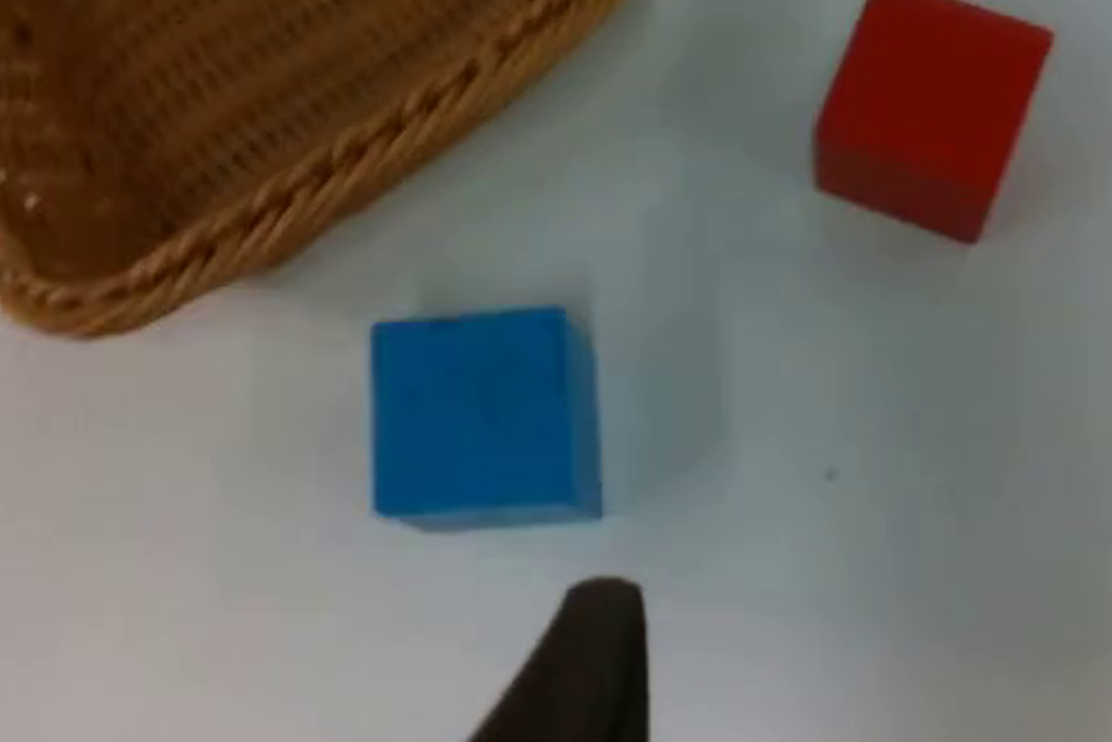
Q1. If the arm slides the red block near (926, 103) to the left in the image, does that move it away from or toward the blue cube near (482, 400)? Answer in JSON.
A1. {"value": "toward"}

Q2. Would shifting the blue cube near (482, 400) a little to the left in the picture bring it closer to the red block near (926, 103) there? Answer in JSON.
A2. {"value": "no"}

